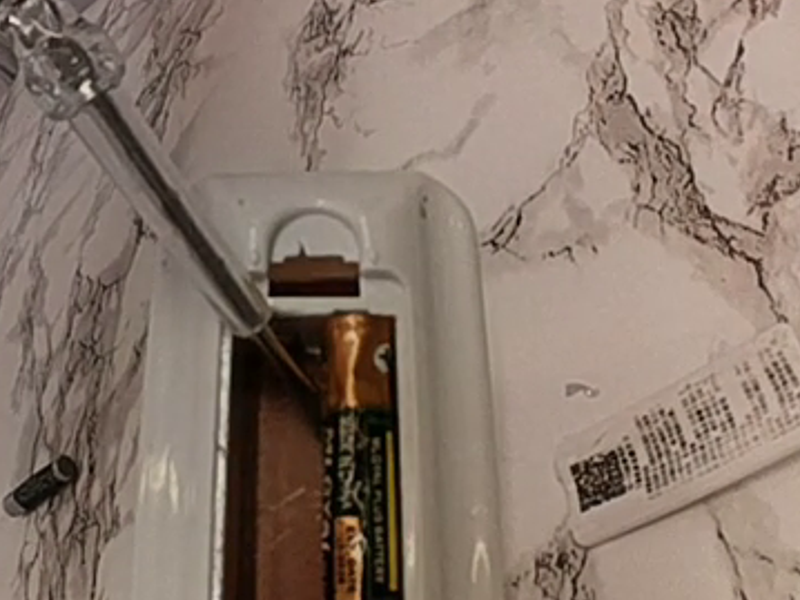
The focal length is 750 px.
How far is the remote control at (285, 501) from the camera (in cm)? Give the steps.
Real size ≈ 4.6 cm
Endpoints: (137, 501), (498, 501)
Size in the image = 498 - 137 = 361 px
Depth = focal length · real size / size in the image = 750 · 4.6 / 361 = 9.6 cm
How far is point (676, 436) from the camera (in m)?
0.13
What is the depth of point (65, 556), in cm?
25.7
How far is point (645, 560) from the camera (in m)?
0.13
